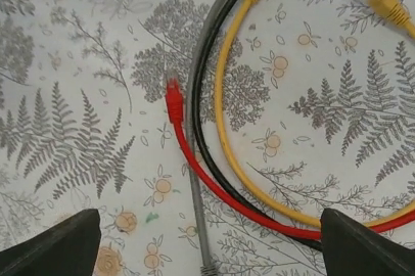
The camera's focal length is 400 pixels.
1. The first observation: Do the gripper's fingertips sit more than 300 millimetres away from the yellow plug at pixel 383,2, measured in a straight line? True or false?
False.
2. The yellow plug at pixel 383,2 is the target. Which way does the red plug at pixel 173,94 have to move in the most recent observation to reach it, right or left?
Right.
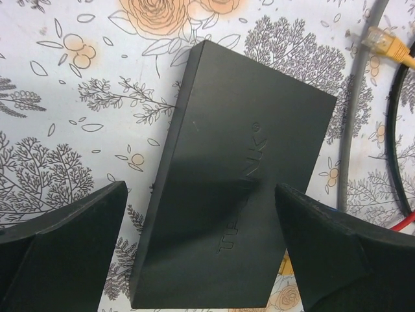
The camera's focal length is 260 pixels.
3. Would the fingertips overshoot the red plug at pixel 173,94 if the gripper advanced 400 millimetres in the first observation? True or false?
True.
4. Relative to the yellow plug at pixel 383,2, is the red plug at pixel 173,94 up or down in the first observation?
Down.
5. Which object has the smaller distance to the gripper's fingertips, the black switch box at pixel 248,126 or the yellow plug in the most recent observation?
The black switch box.
